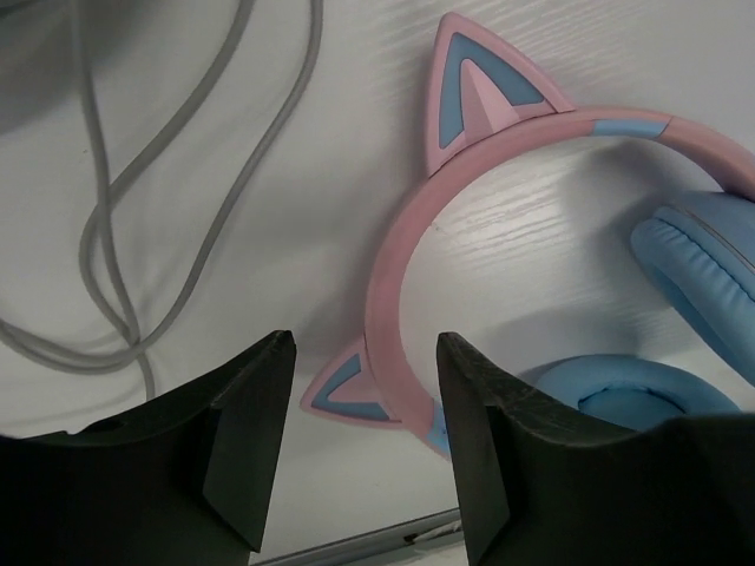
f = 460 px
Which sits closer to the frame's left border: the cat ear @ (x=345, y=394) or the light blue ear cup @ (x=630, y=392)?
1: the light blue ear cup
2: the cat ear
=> 2
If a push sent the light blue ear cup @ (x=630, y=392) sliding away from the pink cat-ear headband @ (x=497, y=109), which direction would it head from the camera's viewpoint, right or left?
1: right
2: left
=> 1
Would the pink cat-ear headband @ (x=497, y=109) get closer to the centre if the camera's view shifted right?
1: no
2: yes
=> 2
